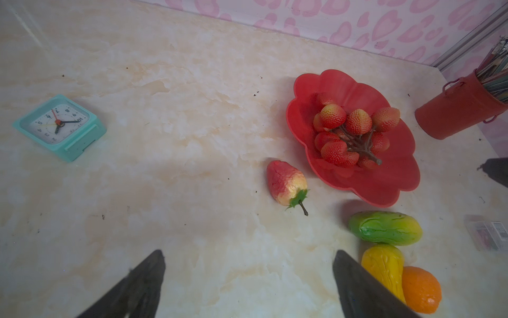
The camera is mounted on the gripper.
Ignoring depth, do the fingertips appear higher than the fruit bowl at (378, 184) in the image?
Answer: no
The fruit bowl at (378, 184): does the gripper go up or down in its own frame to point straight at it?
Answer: down
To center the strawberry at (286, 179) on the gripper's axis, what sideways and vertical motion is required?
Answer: right by 54 mm and down by 43 mm
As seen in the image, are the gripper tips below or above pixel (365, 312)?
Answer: above
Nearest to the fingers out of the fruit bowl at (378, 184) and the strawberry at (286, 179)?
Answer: the strawberry
